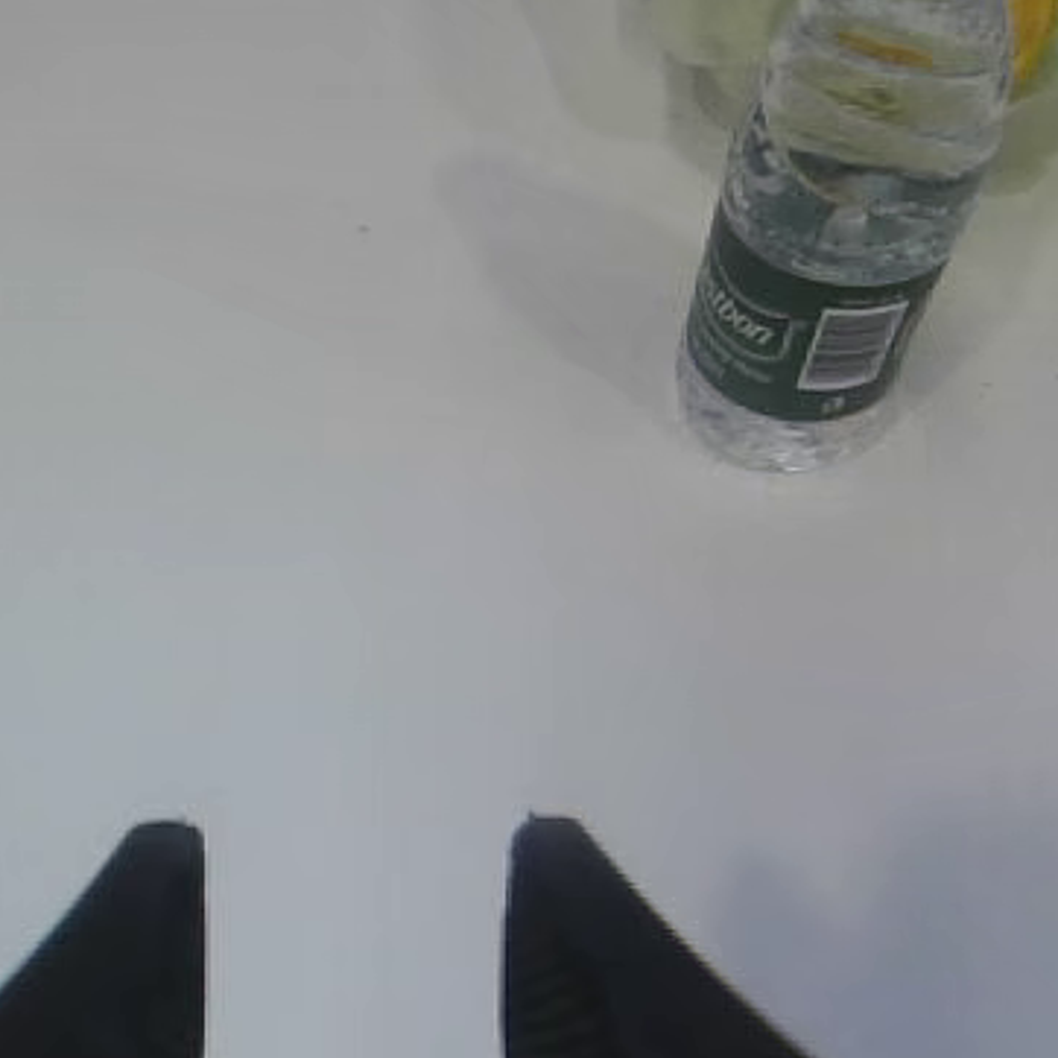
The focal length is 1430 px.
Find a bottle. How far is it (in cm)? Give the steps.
Pixel: (866, 141)
Opposite edges: (744, 122), (970, 211)
Span in pixels = sqrt((970 - 744)^2 + (211 - 122)^2) = 243 px
Physical span: about 5.6 cm
Distance = focal length * physical span / span in pixels = 1430 * 5.6 / 243 = 33.0 cm
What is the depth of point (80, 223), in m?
0.479
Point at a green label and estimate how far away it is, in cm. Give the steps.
Pixel: (796, 346)
Opposite edges: (698, 296), (900, 356)
Span in pixels = sqrt((900 - 698)^2 + (356 - 296)^2) = 211 px
Physical span: about 5.3 cm
Distance = focal length * physical span / span in pixels = 1430 * 5.3 / 211 = 35.9 cm
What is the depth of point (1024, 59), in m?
0.454
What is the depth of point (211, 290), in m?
0.460
